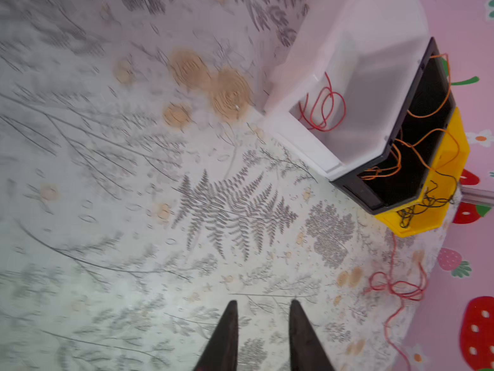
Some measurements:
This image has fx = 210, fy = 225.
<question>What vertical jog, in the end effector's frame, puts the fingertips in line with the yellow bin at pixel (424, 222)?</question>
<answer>13.0 cm down</answer>
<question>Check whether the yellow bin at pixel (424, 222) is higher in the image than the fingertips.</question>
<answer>yes</answer>
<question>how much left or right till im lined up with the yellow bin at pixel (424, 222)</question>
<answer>28.9 cm right</answer>
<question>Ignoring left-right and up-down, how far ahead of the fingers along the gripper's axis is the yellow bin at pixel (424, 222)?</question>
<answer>24.9 cm</answer>
